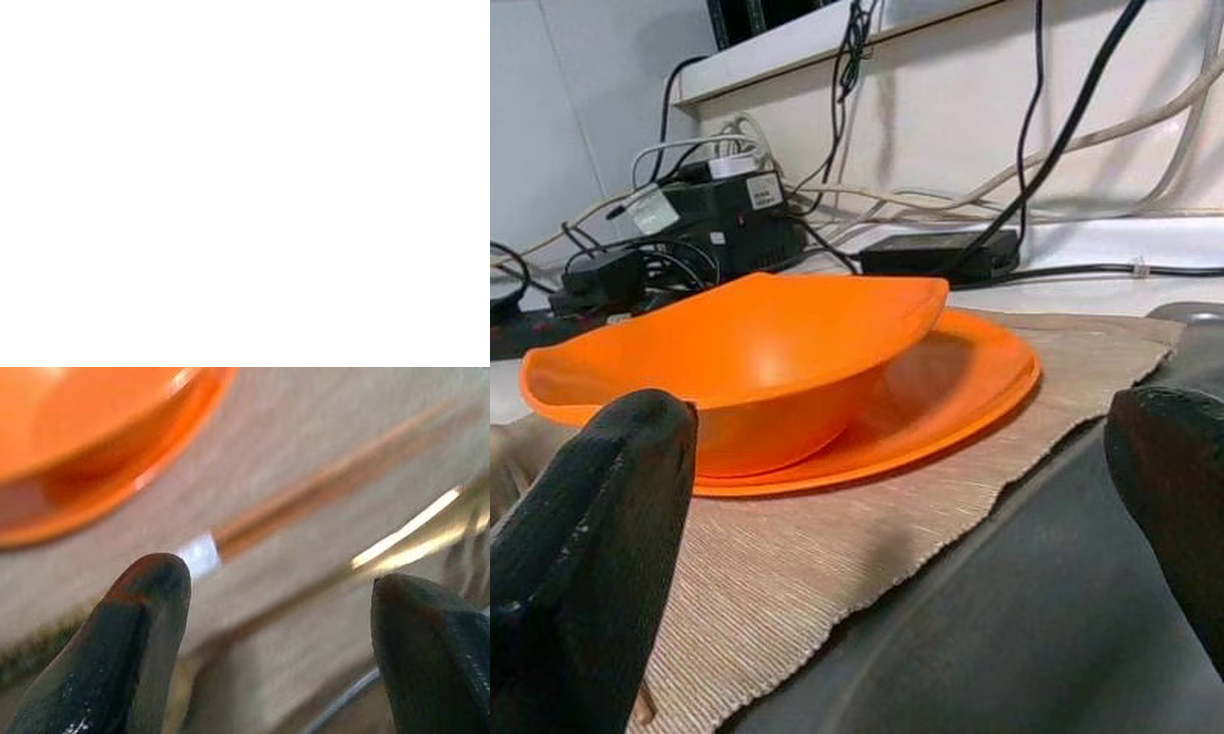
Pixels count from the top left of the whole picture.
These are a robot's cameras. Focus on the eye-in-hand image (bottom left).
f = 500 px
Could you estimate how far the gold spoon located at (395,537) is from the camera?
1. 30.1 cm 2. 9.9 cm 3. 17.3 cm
3
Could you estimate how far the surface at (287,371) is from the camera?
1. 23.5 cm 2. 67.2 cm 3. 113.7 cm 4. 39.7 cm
1
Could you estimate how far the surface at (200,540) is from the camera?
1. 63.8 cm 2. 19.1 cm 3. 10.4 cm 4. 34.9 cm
2
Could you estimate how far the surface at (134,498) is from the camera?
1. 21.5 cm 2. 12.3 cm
1
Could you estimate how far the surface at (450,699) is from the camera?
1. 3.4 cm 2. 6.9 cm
2
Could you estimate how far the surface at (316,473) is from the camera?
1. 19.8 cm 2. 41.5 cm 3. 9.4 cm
1
